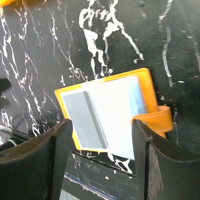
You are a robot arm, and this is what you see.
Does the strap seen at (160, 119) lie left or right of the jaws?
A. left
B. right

B.

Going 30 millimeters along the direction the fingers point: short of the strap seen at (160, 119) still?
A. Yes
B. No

B.

